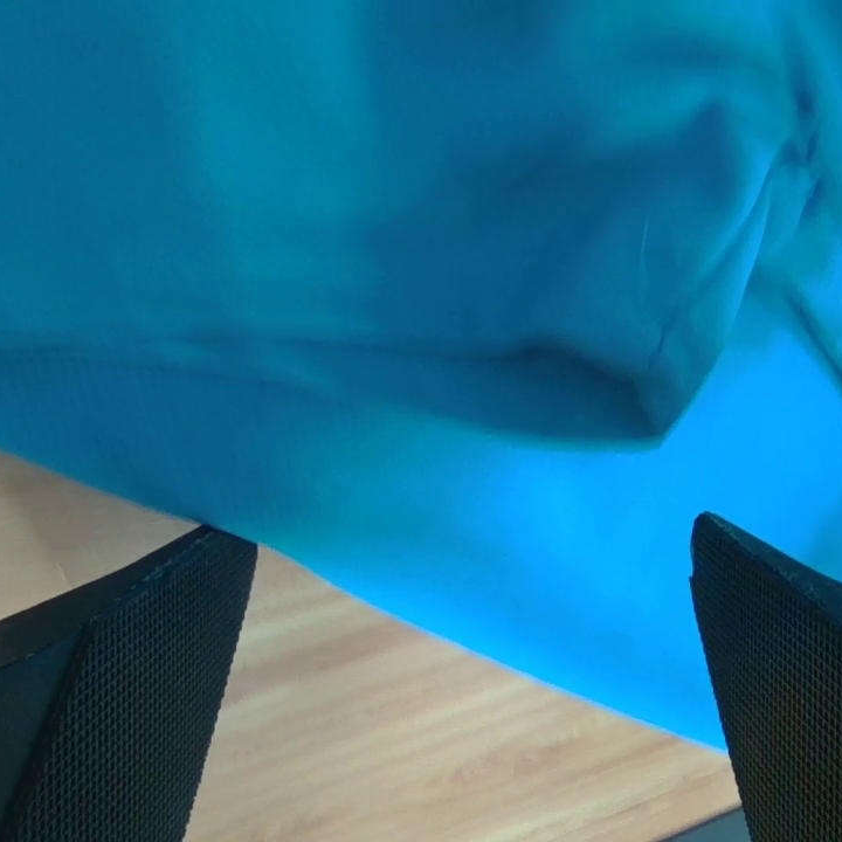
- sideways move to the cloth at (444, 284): left 4 mm
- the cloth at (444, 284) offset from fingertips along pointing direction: 23 mm
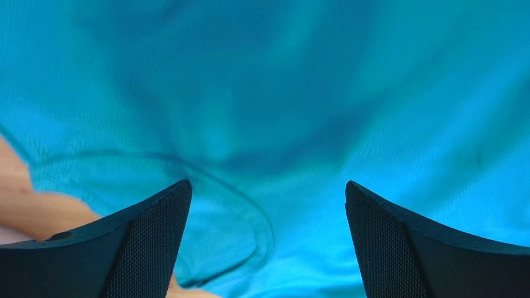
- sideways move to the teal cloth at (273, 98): right 3 mm
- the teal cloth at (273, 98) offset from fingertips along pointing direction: 21 mm
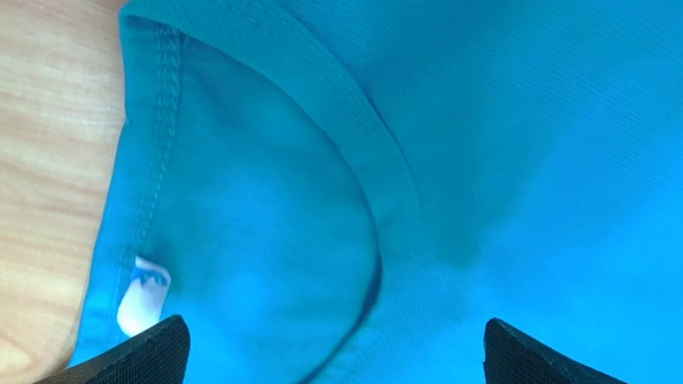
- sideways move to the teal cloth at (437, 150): right 27 mm
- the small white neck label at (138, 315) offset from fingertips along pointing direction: 8 mm
